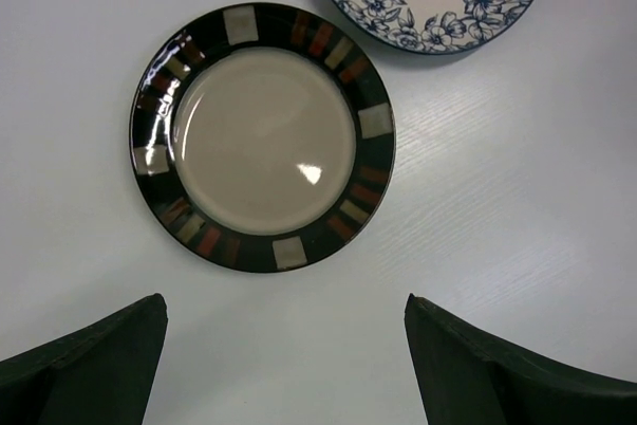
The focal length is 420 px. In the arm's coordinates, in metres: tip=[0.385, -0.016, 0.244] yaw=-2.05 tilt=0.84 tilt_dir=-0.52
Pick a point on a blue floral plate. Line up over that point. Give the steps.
Blue floral plate: pixel (427, 26)
Spot straight below the gripper: (284, 267)
Error right in the picture ≈ 0.129 m
Error up in the picture ≈ 0.214 m
Picture right, in the arm's axes = (cos(yaw), sin(yaw)) = (cos(-2.05), sin(-2.05)) = (-0.461, -0.887)
Picture up, in the arm's axes = (-sin(yaw), cos(yaw)) = (0.887, -0.461)
Move = error right × picture right + error up × picture up = 0.129 × (-0.461, -0.887) + 0.214 × (0.887, -0.461) = (0.130, -0.213) m
New position = tip + move = (0.385, -0.016) + (0.130, -0.213) = (0.515, -0.229) m
Distance to move = √(0.130² + (-0.213)²) = 0.250 m
Lined up before the move (within 0.02 m)? 0.250 ≥ 0.02, so no
